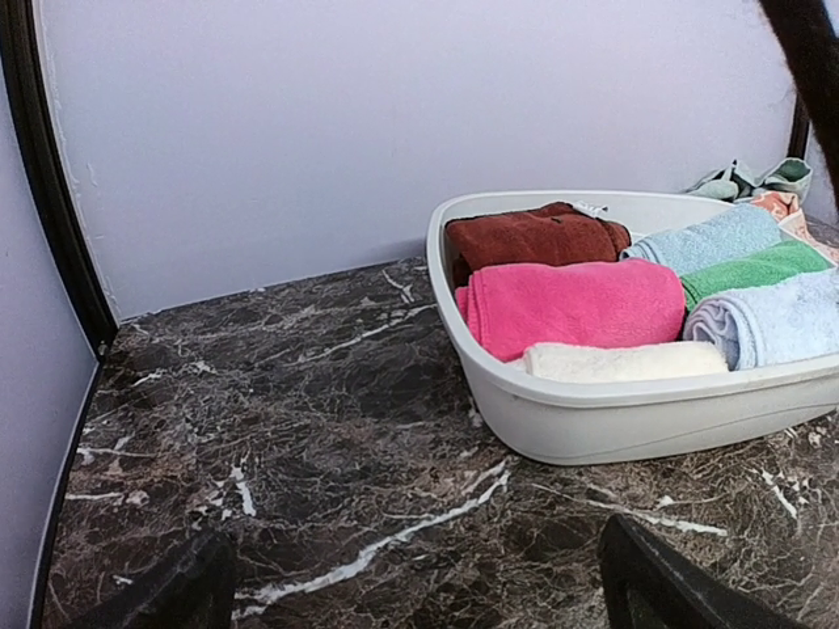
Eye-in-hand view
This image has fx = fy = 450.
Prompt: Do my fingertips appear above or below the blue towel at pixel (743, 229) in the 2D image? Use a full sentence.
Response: In the 2D image, the fingertips are below the blue towel at pixel (743, 229).

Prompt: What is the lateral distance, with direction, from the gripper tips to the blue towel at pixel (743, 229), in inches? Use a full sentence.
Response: To line the gripper up with the blue towel at pixel (743, 229), it needs to move 11.8 inches to the right.

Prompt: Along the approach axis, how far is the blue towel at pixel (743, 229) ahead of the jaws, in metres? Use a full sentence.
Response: The forward offset of the blue towel at pixel (743, 229) from the gripper's fingertips along the tool axis is 0.267 metres.

